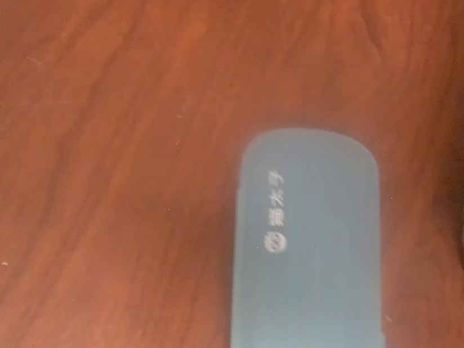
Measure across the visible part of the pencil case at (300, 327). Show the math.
Real size ≈ 7.8 cm
Opposite edges: (230, 327), (381, 329)
Size in the image = √((381 − 230)² + (329 − 327)²) = 151 px
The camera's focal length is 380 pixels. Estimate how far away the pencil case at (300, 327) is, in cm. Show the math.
Distance from the camera = focal length × real size / size in the image = 380 × 7.8 / 151 = 19.6 cm
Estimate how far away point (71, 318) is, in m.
0.187
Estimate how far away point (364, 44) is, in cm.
23.0
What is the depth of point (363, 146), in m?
0.213
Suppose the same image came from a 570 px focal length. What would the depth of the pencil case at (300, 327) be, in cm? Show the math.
Distance from the camera = focal length × real size / size in the image = 570 × 7.8 / 151 = 29.4 cm
